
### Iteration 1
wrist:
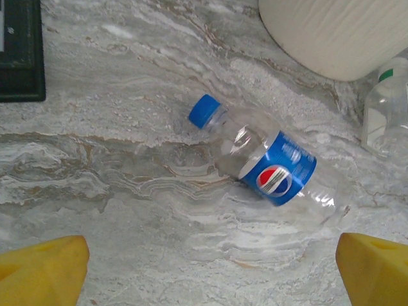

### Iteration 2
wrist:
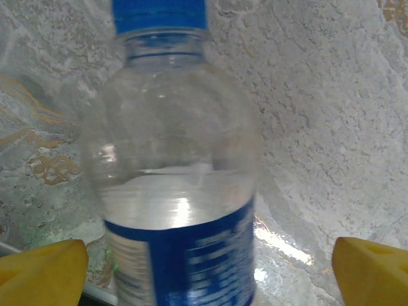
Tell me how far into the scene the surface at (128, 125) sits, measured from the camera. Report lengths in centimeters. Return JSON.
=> {"answer_cm": 11.9}
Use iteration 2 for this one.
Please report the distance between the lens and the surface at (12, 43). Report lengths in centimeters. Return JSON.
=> {"answer_cm": 11.7}
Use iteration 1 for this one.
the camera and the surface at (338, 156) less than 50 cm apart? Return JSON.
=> {"answer": true}
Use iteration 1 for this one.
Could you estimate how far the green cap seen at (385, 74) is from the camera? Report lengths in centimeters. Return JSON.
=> {"answer_cm": 36.0}
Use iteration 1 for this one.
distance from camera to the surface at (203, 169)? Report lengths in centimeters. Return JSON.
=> {"answer_cm": 24.3}
